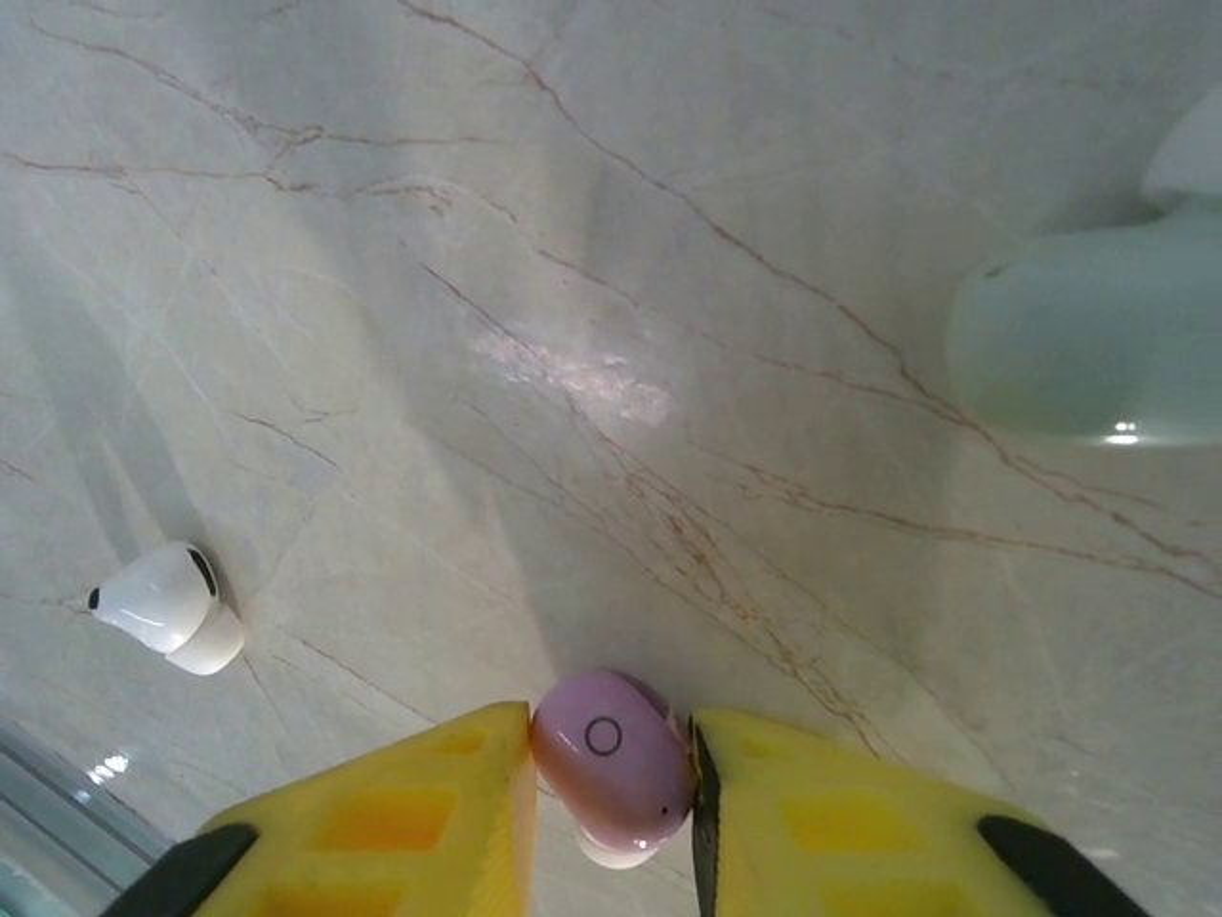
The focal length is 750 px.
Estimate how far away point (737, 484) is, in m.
0.077
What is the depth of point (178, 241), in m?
0.100
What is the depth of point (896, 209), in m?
0.061
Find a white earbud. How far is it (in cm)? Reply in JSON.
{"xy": [163, 600], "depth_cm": 11.7}
